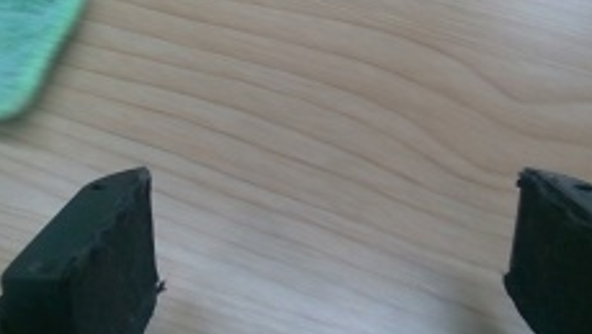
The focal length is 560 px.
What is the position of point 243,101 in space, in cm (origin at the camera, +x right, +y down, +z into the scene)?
(-1.4, -1.7, 14.6)

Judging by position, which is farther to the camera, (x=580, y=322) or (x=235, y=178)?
(x=235, y=178)

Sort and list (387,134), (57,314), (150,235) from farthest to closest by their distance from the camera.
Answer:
(387,134), (150,235), (57,314)

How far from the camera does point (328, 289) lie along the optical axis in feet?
0.384

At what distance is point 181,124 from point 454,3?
0.089 metres

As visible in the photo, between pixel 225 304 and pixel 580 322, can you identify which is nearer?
pixel 580 322

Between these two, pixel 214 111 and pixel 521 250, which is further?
pixel 214 111

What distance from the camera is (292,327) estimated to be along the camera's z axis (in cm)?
11.3

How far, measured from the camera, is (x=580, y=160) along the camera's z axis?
136 mm

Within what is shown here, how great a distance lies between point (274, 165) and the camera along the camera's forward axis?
0.135 m

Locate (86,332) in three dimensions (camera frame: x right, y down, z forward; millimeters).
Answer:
(-25, 20, 67)

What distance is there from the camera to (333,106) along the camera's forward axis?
145mm

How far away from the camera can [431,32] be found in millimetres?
161

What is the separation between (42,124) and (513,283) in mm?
117

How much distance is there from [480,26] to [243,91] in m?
0.071

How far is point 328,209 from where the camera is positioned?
0.128 metres

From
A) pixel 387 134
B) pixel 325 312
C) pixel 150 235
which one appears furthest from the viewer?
pixel 387 134

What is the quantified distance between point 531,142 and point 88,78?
0.116m

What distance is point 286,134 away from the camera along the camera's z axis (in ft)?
0.459

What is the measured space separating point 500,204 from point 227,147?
66 mm

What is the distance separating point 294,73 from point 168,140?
0.039 metres

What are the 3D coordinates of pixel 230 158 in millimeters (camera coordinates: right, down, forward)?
(-16, -2, 136)

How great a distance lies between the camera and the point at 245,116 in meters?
0.143
